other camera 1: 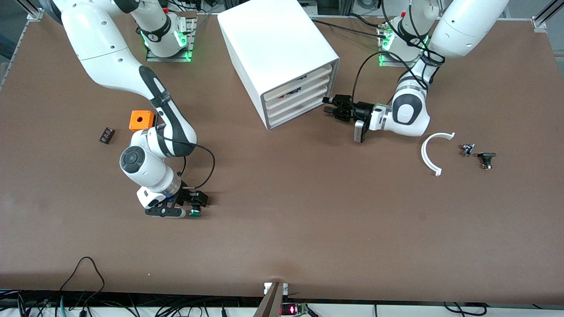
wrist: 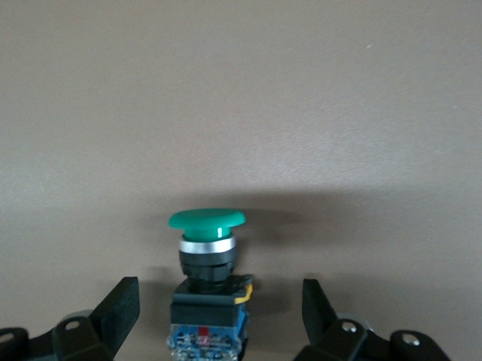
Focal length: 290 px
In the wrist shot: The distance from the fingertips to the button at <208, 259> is 3cm.
